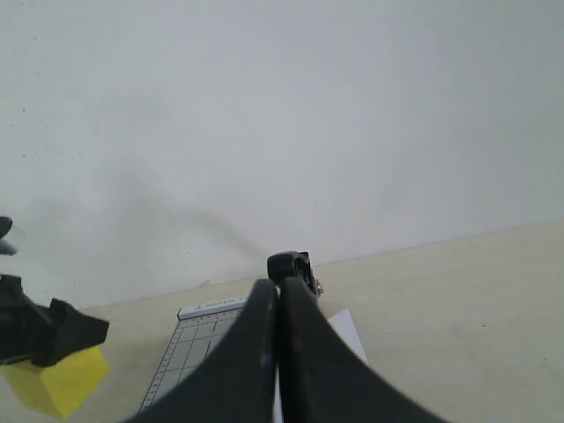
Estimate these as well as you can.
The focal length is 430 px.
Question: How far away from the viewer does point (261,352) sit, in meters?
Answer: about 0.08 meters

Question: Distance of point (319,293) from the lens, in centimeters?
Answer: about 60 centimeters

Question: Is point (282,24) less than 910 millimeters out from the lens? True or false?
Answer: true

